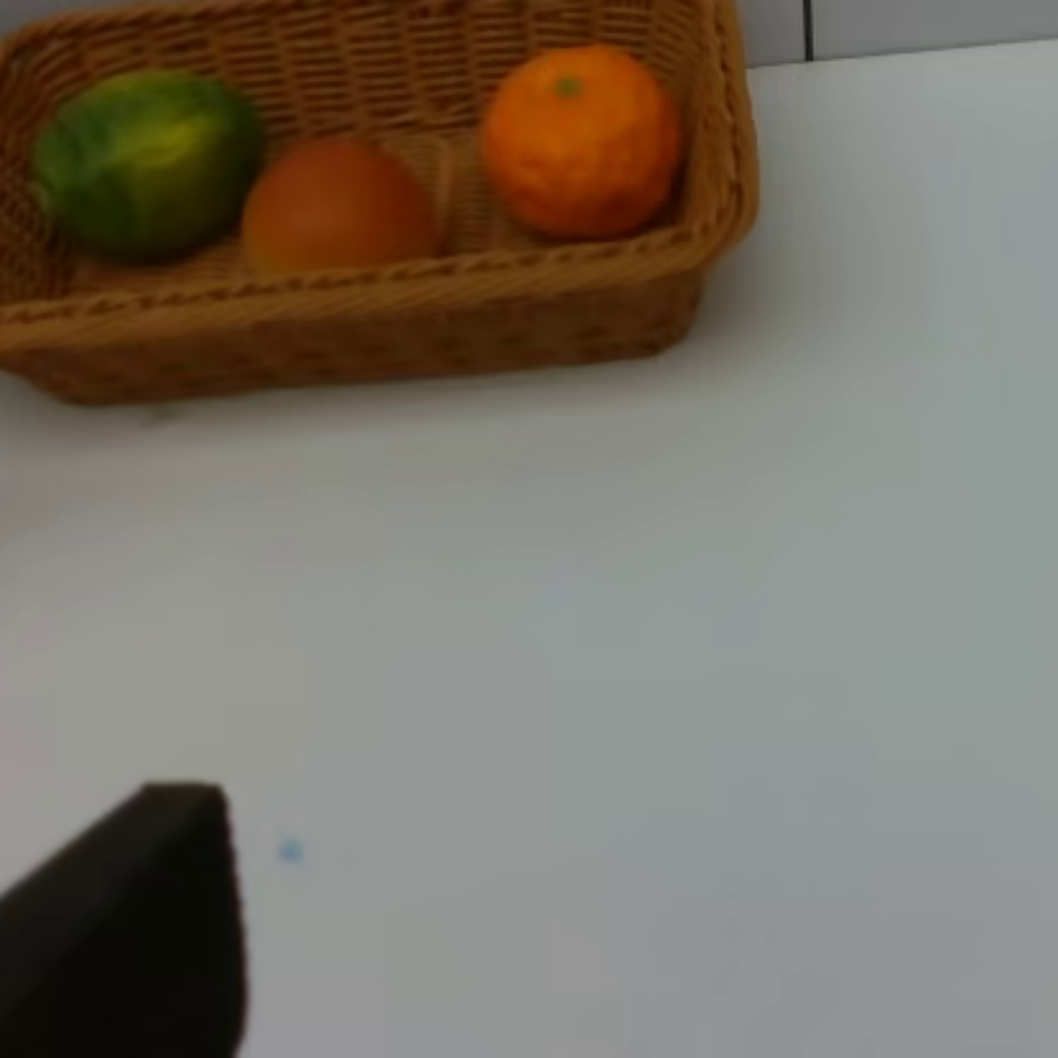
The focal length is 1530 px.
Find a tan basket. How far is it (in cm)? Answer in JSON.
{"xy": [401, 62], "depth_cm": 65.7}
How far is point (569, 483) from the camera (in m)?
0.53
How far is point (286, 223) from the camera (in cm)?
54.8
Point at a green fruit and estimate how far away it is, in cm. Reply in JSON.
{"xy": [146, 164], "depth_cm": 56.9}
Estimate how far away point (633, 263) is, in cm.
50.2
